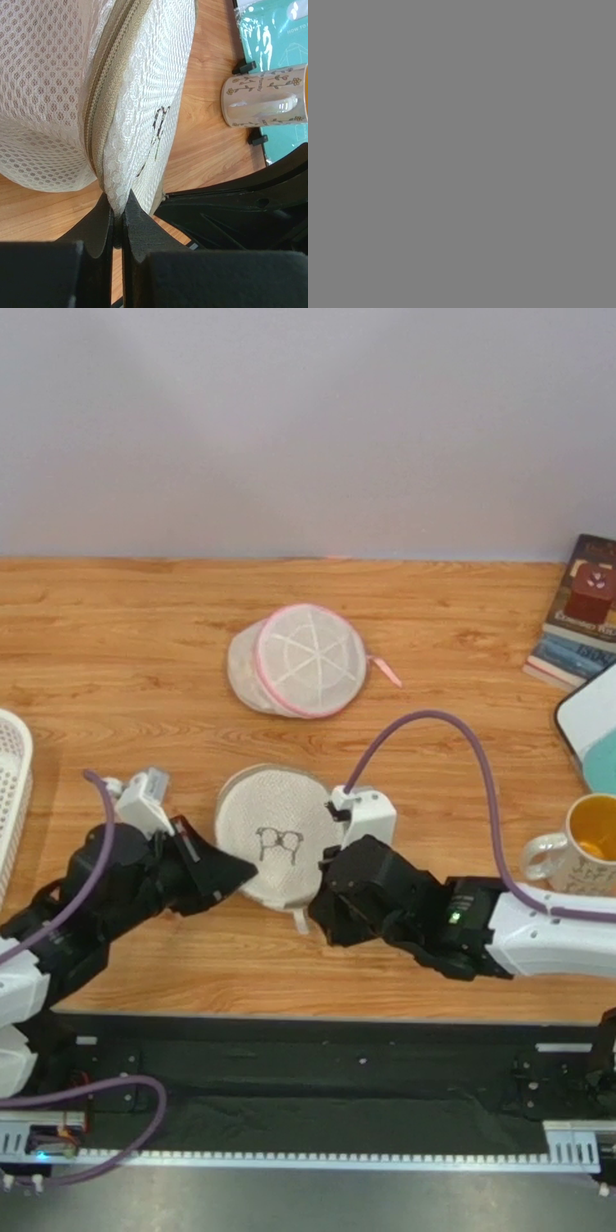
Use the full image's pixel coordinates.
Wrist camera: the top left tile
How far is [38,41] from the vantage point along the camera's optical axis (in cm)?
11.6

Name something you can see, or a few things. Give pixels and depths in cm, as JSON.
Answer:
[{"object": "closed zip", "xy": [110, 90], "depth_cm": 9.2}]

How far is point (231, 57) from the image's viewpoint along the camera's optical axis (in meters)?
0.511

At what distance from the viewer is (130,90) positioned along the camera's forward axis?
0.097 m

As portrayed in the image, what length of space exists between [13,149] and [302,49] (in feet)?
1.777

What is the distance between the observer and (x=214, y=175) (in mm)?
455

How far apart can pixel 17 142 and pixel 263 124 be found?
402mm

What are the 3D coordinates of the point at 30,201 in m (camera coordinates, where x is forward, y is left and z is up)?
(0.196, 0.091, -0.035)

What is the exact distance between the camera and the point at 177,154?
364 millimetres

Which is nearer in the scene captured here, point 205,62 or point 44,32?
point 44,32

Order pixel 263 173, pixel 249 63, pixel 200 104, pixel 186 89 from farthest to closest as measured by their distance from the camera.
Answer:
pixel 249 63 → pixel 200 104 → pixel 186 89 → pixel 263 173

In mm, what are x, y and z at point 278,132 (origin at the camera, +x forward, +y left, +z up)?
(573, -240, 42)

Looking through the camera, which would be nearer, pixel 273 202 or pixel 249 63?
pixel 273 202

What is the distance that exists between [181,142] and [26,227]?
9.02 inches

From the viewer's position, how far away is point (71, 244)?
3.3 centimetres

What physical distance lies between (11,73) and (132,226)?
0.294 ft

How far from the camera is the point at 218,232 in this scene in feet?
0.714

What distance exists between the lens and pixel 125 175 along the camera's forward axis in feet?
0.344
